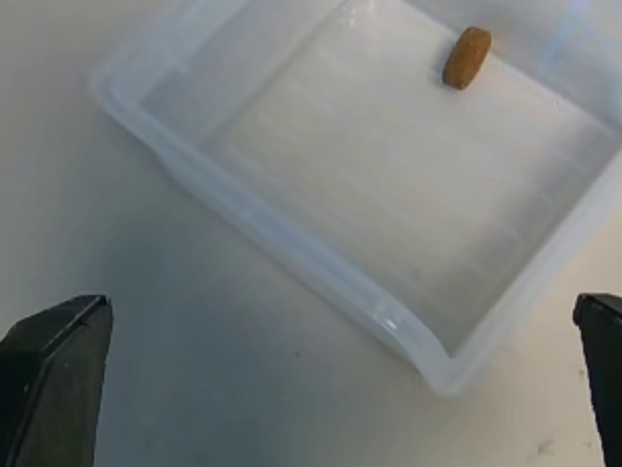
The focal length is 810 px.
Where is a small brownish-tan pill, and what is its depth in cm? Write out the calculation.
Pixel: (467, 58)
Edge pixels: (452, 86), (481, 27)
Apparent size = √((481 − 452)² + (86 − 27)²) = 66 px
Actual size ≈ 1.8 cm
Depth = focal length × actual size / apparent size = 810 × 1.8 / 66 = 22.1 cm
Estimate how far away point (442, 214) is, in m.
0.217
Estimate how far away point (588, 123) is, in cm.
22.1
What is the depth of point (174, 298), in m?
0.223
